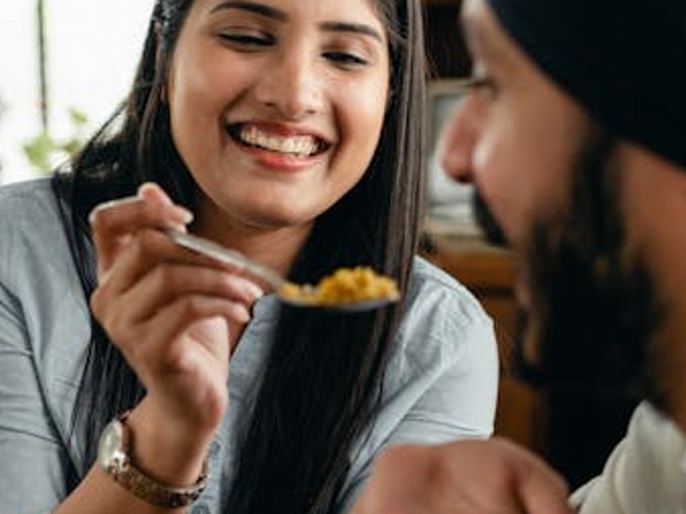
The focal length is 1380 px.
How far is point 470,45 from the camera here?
2.88 ft

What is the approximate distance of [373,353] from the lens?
1503mm

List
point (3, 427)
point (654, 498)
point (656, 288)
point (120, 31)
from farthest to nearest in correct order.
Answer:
point (120, 31)
point (3, 427)
point (654, 498)
point (656, 288)

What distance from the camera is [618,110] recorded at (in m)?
0.75

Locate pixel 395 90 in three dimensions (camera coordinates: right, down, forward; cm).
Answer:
(6, -19, 157)

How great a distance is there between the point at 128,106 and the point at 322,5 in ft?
0.98

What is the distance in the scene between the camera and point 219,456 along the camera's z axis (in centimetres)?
150

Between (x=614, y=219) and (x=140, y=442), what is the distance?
56 centimetres

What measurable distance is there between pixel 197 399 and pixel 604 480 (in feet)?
1.13

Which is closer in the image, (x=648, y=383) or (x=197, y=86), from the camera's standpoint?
(x=648, y=383)

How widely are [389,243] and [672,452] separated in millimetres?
621

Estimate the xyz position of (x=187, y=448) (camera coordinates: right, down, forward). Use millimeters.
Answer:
(-133, 163, 1176)

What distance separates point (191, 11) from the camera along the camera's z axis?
1.51 metres

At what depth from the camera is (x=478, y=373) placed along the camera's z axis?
1.57 m

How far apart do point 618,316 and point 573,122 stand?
115 millimetres

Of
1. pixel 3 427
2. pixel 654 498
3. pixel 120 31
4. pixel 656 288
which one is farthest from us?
pixel 120 31

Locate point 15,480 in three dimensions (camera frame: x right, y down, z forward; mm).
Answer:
(-325, 222, 1372)

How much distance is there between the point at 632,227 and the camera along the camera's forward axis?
0.78 meters

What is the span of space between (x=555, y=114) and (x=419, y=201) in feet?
2.64

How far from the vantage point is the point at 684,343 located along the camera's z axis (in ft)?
2.62

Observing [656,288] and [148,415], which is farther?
[148,415]

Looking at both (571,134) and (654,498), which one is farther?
(654,498)

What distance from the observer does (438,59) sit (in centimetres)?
379
